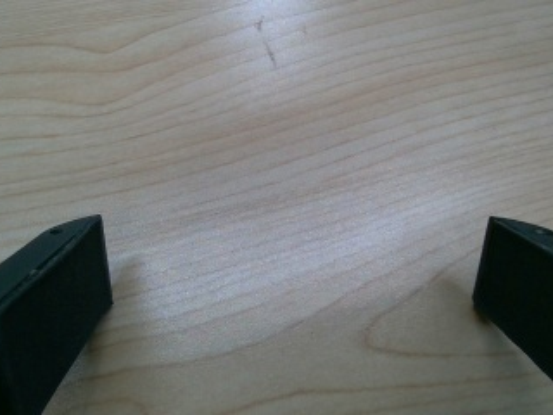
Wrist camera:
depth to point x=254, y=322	0.094 metres
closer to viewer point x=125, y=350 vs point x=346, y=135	point x=125, y=350
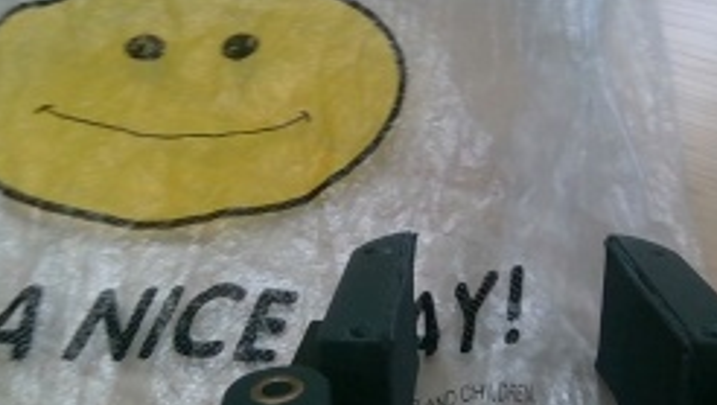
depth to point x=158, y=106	0.137 metres
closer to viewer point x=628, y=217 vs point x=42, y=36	point x=628, y=217
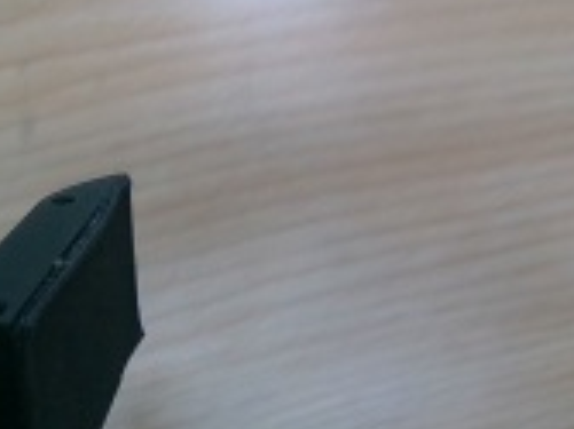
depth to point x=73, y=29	0.167 metres
